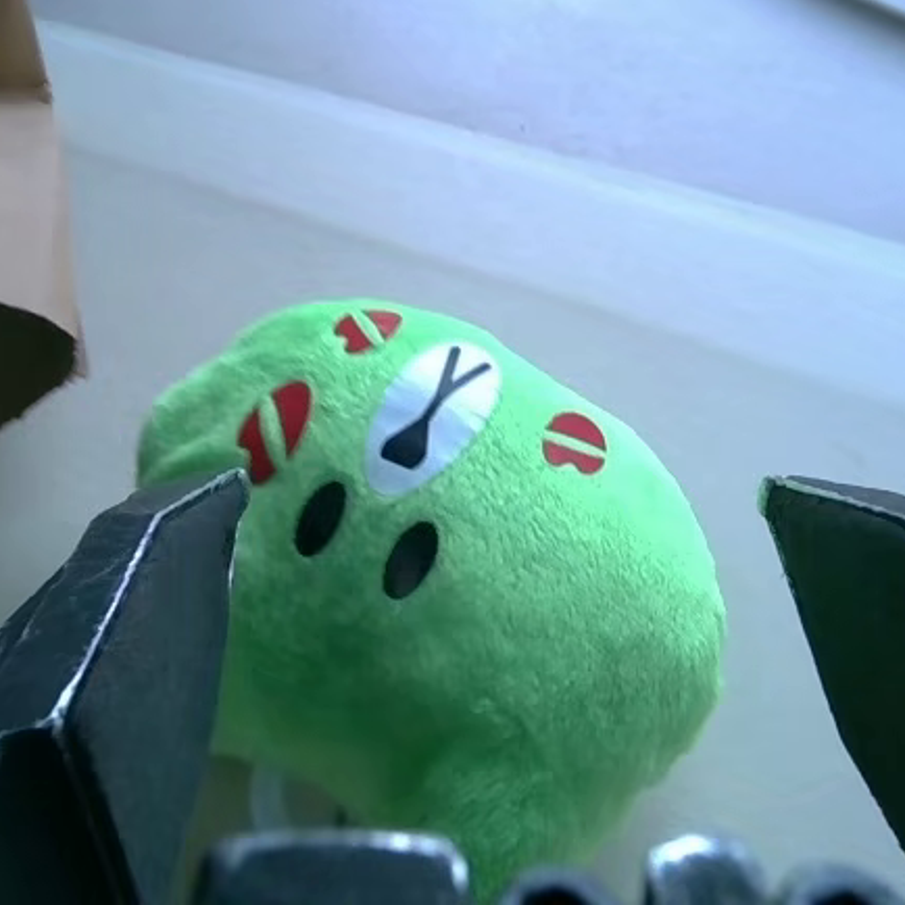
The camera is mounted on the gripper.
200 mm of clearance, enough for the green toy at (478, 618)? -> yep
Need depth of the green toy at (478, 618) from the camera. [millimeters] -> ~111 mm
